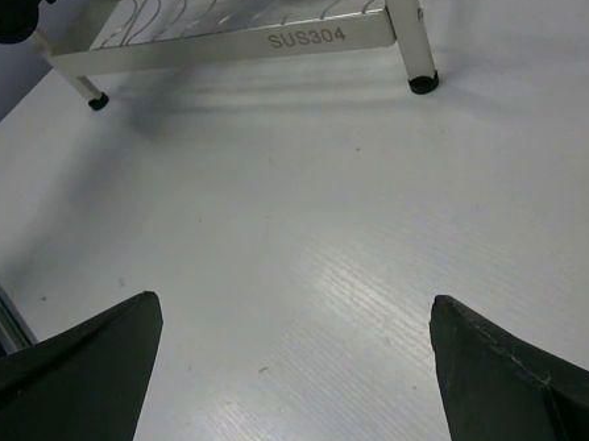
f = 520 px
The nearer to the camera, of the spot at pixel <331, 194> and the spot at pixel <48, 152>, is the spot at pixel <331, 194>.
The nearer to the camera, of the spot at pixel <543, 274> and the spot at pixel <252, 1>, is the spot at pixel <543, 274>.
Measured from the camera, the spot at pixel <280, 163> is 42.8 centimeters away.
